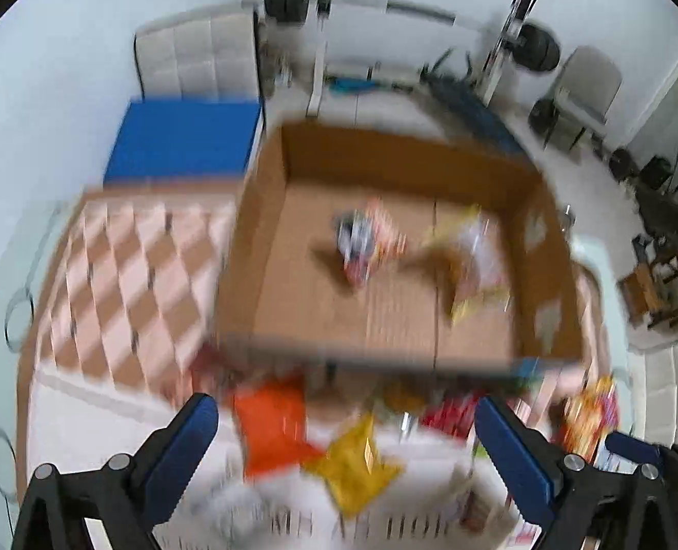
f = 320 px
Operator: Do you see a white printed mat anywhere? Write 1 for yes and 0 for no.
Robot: 1
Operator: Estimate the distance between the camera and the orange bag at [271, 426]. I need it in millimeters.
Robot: 269
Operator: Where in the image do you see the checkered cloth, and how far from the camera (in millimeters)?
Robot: [127, 282], 339 millimetres
